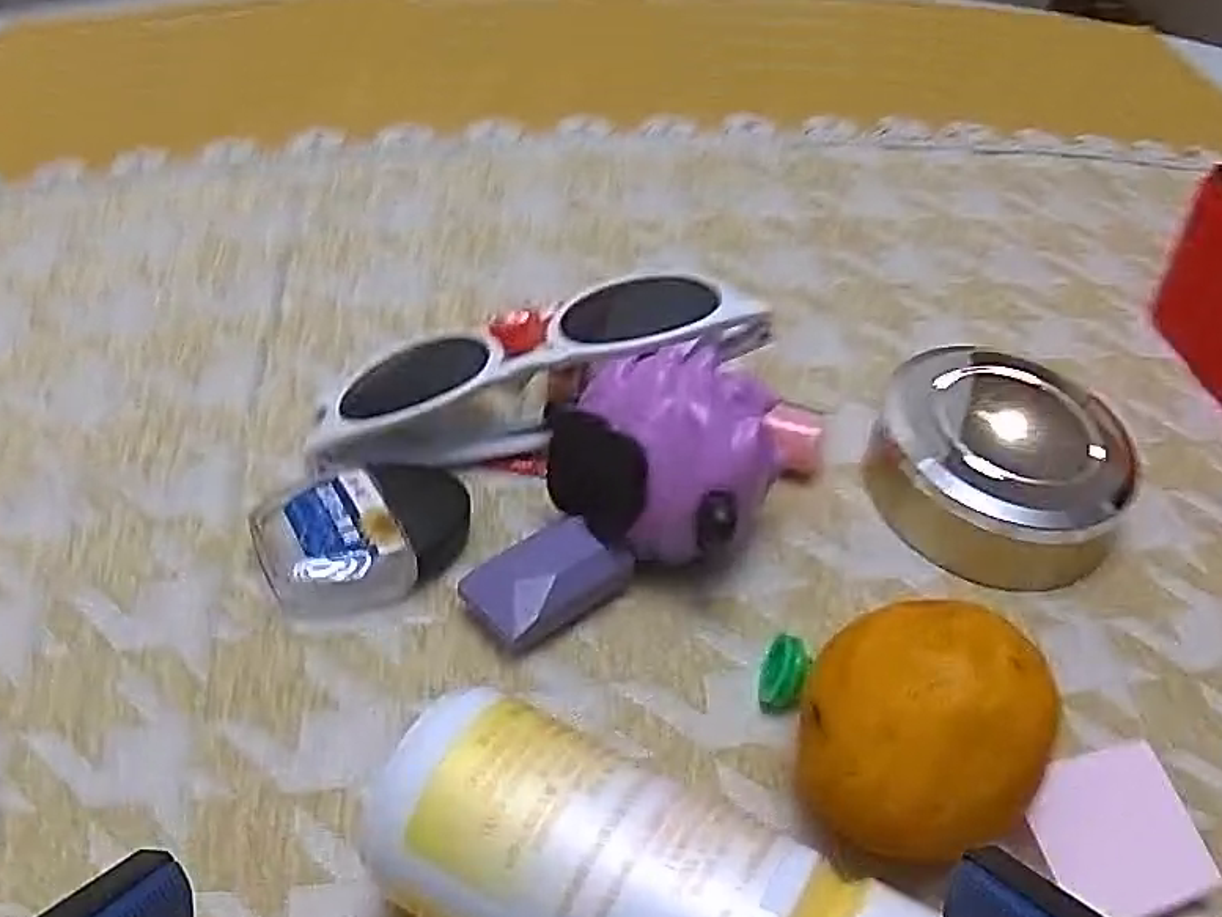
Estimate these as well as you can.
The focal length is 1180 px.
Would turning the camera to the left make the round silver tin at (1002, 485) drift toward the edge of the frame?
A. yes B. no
A. yes
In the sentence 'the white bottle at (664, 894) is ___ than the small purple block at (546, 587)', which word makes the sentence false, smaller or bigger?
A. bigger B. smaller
B. smaller
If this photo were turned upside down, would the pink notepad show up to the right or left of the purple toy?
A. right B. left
B. left
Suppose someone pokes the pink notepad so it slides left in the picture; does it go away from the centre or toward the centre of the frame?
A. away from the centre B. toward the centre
B. toward the centre
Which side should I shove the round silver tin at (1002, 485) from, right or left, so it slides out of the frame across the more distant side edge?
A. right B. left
A. right
